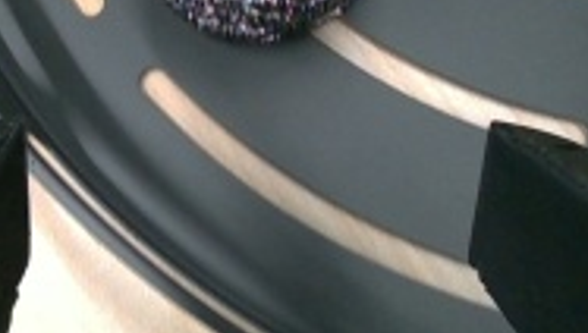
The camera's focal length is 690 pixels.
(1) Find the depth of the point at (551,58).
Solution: 0.178 m
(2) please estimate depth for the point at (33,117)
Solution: 0.168 m
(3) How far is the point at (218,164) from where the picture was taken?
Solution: 0.172 m
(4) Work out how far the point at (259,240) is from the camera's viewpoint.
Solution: 0.171 m
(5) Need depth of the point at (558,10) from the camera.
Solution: 0.179 m
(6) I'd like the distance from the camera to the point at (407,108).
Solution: 0.174 m
